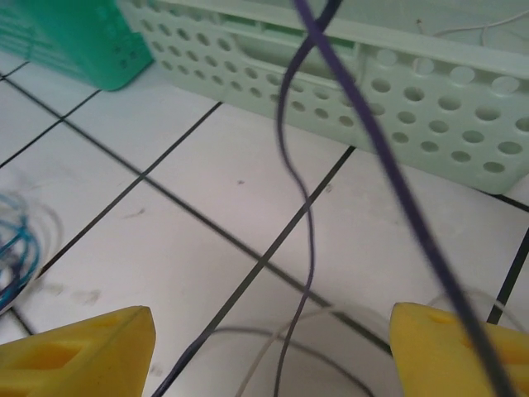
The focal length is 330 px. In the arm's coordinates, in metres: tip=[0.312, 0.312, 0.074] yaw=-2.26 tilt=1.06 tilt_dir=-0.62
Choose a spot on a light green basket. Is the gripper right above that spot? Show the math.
Light green basket: at (449, 101)
Going straight down, the gripper lands at: (288, 357)
Offset right in the image ≈ 0.076 m
Offset up in the image ≈ 0.086 m
Image right, in the arm's axes = (cos(yaw), sin(yaw)) = (cos(-2.26), sin(-2.26)) = (-0.636, -0.772)
Image up, in the arm's axes = (-sin(yaw), cos(yaw)) = (0.772, -0.636)
Move = offset right × image right + offset up × image up = 0.076 × (-0.636, -0.772) + 0.086 × (0.772, -0.636) = (0.018, -0.113) m
New position = tip + move = (0.312, 0.312) + (0.018, -0.113) = (0.330, 0.199) m
Length of the move = √(0.018² + (-0.113)²) = 0.114 m
Lined up (within 0.02 m)? 0.114 ≥ 0.02, so no
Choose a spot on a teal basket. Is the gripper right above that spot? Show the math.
Teal basket: at (81, 39)
Going straight down, the gripper lands at: (288, 357)
Offset right in the image ≈ -0.117 m
Offset up in the image ≈ 0.177 m
Image right, in the arm's axes = (cos(yaw), sin(yaw)) = (cos(-2.26), sin(-2.26)) = (-0.636, -0.772)
Image up, in the arm's axes = (-sin(yaw), cos(yaw)) = (0.772, -0.636)
Move = offset right × image right + offset up × image up = -0.117 × (-0.636, -0.772) + 0.177 × (0.772, -0.636) = (0.211, -0.022) m
New position = tip + move = (0.312, 0.312) + (0.211, -0.022) = (0.523, 0.290) m
Length of the move = √(0.211² + (-0.022)²) = 0.212 m
Lined up (within 0.02 m)? 0.212 ≥ 0.02, so no
